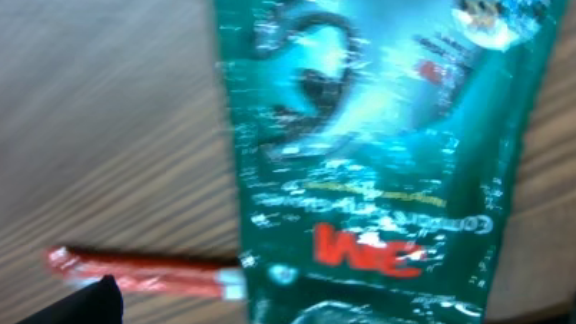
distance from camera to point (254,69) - 19 cm
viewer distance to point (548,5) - 15 cm
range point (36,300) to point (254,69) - 28 cm
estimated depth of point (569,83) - 18 cm
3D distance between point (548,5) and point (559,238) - 13 cm
